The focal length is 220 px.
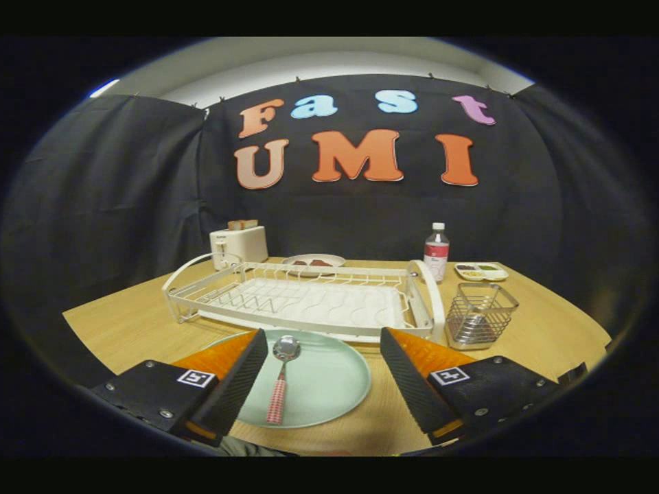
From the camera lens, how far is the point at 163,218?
853 millimetres

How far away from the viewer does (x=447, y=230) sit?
0.729 metres

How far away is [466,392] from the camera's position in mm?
55

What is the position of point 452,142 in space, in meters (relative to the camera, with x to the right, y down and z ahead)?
(0.462, -0.449, 0.659)

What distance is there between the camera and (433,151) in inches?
27.13

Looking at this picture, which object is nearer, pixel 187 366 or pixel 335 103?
pixel 187 366

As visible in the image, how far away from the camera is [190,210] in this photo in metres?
0.972

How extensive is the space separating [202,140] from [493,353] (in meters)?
1.442

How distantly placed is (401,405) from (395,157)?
81.3 cm

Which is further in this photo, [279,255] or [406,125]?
[279,255]

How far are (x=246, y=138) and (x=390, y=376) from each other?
111.6 centimetres

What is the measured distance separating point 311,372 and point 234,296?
28.8 centimetres

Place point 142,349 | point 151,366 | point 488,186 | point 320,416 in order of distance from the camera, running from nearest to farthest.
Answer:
point 151,366 → point 320,416 → point 142,349 → point 488,186

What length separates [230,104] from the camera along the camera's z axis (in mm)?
883

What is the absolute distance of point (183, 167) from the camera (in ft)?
2.955

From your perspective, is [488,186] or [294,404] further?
[488,186]

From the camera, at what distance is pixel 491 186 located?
0.647 metres

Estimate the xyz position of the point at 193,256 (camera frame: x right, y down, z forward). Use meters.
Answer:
(-0.688, 0.048, 0.999)

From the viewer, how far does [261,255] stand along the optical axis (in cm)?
77.6

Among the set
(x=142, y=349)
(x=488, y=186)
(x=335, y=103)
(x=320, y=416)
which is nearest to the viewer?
(x=320, y=416)

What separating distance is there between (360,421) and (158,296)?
54.9 centimetres

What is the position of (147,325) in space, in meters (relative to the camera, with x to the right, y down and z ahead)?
(-0.342, 0.168, 0.297)

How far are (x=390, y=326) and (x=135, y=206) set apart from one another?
110.7cm
